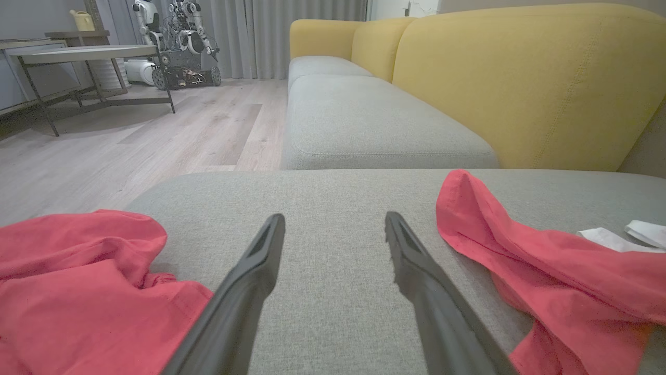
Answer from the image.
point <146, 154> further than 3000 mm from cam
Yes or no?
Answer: no
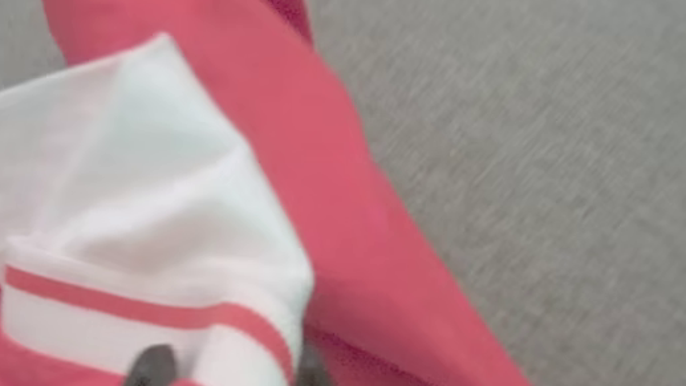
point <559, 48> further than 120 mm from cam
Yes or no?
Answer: yes
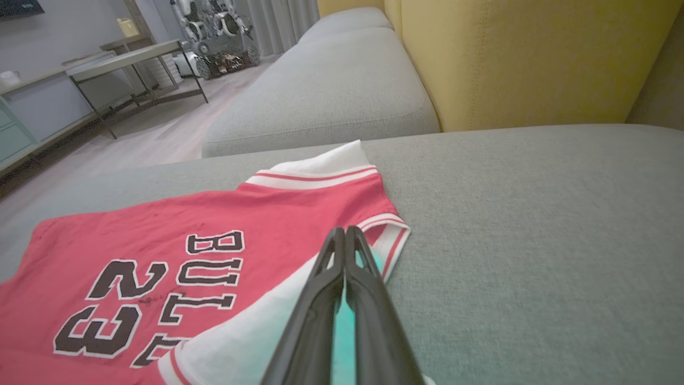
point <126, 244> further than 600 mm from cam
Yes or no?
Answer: no
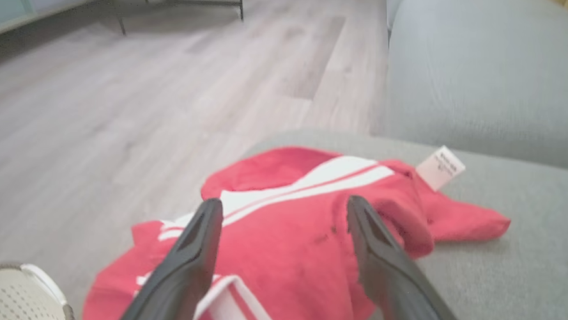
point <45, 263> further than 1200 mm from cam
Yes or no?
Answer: no
